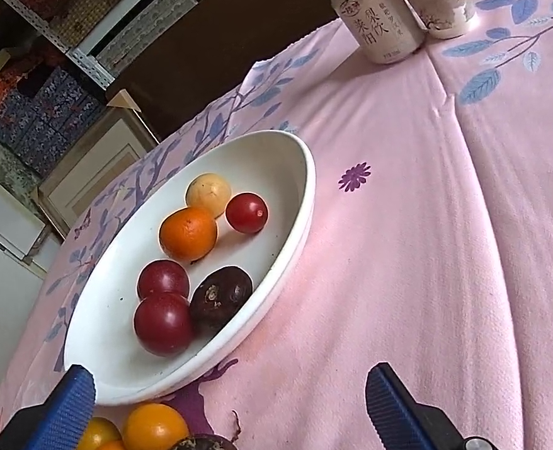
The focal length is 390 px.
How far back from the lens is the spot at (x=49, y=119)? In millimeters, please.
The camera is 1317 millimeters from the spot at (x=49, y=119).
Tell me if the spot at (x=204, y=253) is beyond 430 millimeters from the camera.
No
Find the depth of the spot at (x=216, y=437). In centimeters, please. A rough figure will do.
The camera is 17 centimeters from the spot at (x=216, y=437).
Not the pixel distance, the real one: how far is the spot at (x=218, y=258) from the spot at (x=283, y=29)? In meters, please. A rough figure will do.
0.95 meters
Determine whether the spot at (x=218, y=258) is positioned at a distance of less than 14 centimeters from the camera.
No
